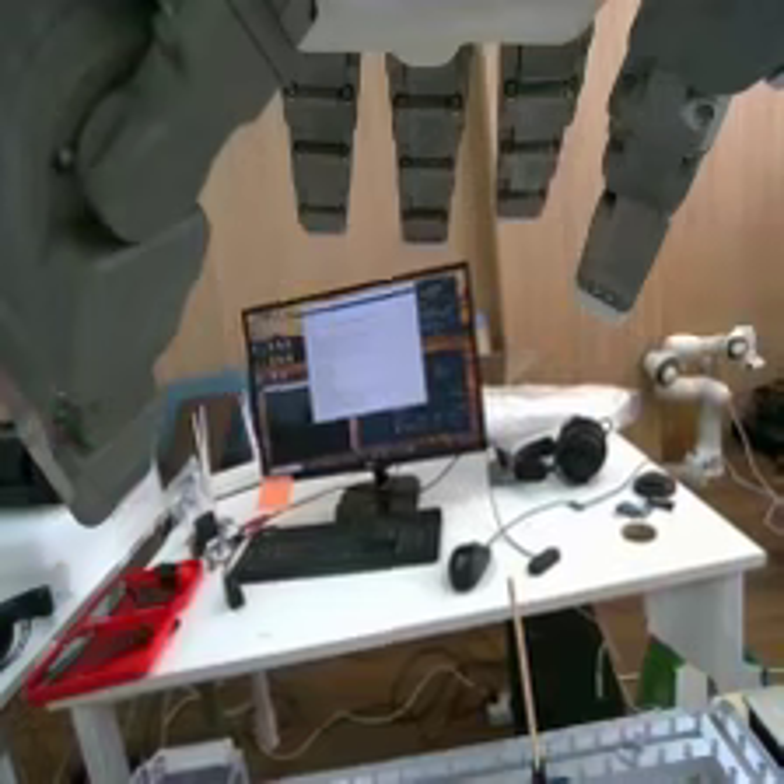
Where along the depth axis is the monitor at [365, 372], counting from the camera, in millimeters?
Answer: 1102 mm
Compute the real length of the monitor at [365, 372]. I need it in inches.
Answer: 20.6 in
